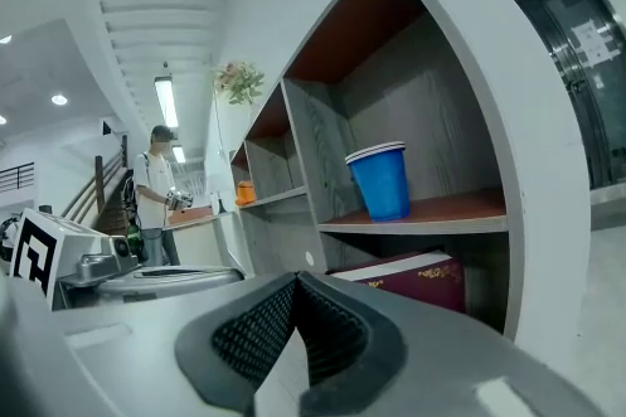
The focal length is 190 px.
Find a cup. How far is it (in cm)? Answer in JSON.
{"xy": [381, 180], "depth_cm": 20.6}
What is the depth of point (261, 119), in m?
0.49
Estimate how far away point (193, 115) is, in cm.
299.8
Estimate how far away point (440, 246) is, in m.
0.21
